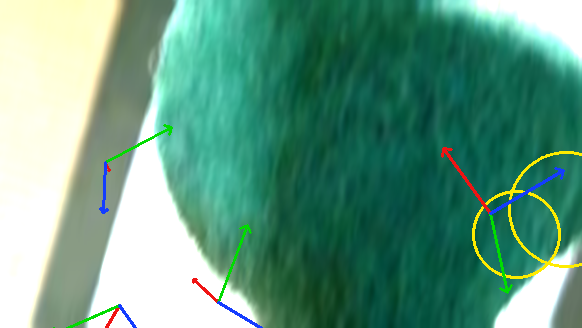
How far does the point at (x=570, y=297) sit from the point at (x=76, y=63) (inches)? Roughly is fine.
The point at (x=76, y=63) and the point at (x=570, y=297) sit about 8 inches from each other.

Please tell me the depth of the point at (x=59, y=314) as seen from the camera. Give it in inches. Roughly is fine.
The point at (x=59, y=314) sits 9 inches from the camera.

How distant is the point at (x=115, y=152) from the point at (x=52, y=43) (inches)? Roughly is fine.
The Euclidean distance from the point at (x=52, y=43) to the point at (x=115, y=152) measures 2 inches.

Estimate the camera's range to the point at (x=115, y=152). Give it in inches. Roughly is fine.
The point at (x=115, y=152) has a depth from the camera of 9 inches.

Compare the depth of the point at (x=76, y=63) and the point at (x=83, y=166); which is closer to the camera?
The nearer to the camera, of the point at (x=76, y=63) and the point at (x=83, y=166), is the point at (x=83, y=166).

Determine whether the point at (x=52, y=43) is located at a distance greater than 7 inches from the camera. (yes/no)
Yes.

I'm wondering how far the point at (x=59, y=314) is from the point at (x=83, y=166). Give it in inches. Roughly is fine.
The segment joining the point at (x=83, y=166) and the point at (x=59, y=314) has a length of 2 inches.

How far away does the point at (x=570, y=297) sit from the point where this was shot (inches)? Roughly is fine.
The depth of the point at (x=570, y=297) is 9 inches.

